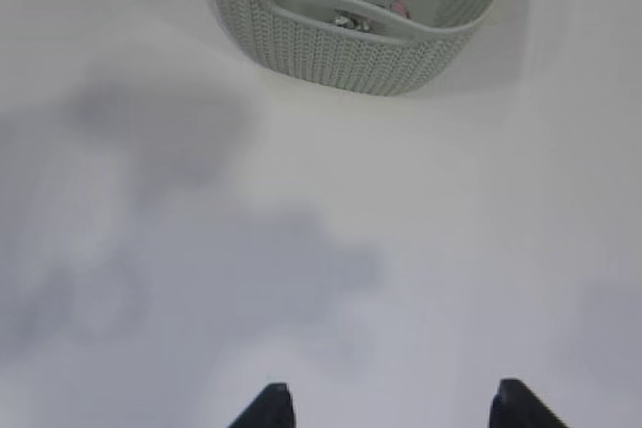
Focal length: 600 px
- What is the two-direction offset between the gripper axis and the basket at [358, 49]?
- left: 0.4 in / up: 1.9 in
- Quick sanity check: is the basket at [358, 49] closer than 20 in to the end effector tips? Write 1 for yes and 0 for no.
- 1
